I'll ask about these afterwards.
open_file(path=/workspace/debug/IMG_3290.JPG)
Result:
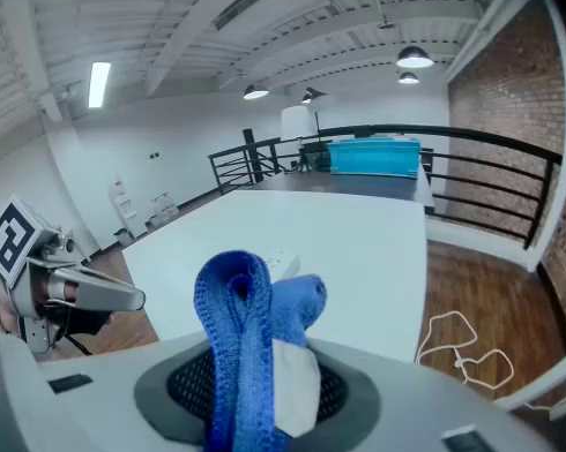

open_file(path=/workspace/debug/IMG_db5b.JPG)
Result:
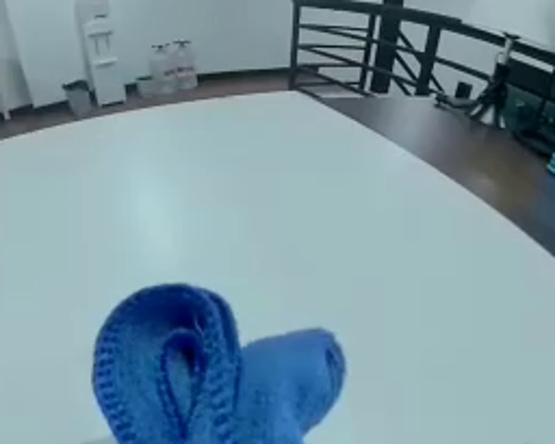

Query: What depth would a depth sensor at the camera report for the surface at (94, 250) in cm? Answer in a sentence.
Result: The surface at (94, 250) has a depth from the camera of 24 cm.
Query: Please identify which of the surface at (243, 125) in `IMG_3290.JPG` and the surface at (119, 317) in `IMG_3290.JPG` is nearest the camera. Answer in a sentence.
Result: The nearer to the camera, of the surface at (243, 125) in `IMG_3290.JPG` and the surface at (119, 317) in `IMG_3290.JPG`, is the surface at (119, 317) in `IMG_3290.JPG`.
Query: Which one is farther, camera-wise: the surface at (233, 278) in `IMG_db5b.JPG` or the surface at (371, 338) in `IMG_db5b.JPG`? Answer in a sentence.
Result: Of the surface at (233, 278) in `IMG_db5b.JPG` and the surface at (371, 338) in `IMG_db5b.JPG`, the more distant from the viewpoint is the surface at (233, 278) in `IMG_db5b.JPG`.
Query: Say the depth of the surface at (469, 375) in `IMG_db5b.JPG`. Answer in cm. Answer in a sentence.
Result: The estimated depth of the surface at (469, 375) in `IMG_db5b.JPG` from the camera is 18 cm.
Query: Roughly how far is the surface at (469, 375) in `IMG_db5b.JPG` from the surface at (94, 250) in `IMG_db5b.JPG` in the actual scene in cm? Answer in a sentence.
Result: As the crow flies, the surface at (469, 375) in `IMG_db5b.JPG` to the surface at (94, 250) in `IMG_db5b.JPG` is 29 cm.
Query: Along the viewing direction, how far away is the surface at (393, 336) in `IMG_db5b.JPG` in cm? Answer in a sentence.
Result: The estimated depth of the surface at (393, 336) in `IMG_db5b.JPG` from the camera is 20 cm.
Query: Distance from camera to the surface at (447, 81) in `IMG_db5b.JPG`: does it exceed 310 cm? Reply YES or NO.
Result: YES
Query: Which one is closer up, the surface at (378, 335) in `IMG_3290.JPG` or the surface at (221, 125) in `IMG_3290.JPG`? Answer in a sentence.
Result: Depth-wise, of the surface at (378, 335) in `IMG_3290.JPG` and the surface at (221, 125) in `IMG_3290.JPG`, the nearer is the surface at (378, 335) in `IMG_3290.JPG`.
